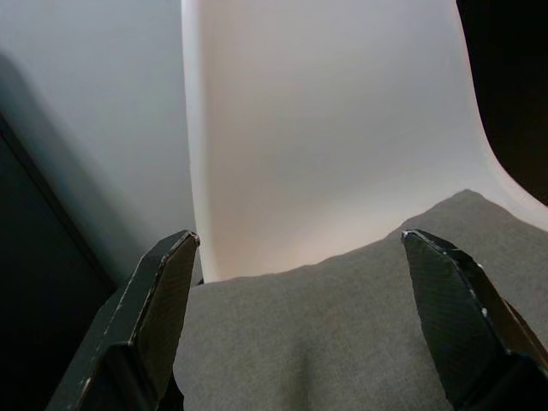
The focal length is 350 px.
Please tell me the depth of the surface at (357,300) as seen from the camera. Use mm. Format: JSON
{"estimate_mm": 276}
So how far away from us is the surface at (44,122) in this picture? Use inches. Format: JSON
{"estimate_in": 21.1}
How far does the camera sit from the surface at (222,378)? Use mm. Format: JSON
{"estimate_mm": 228}
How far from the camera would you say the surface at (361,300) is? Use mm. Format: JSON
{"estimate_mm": 275}
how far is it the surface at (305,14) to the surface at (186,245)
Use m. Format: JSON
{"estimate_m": 0.303}
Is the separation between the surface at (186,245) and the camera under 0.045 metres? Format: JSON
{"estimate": false}
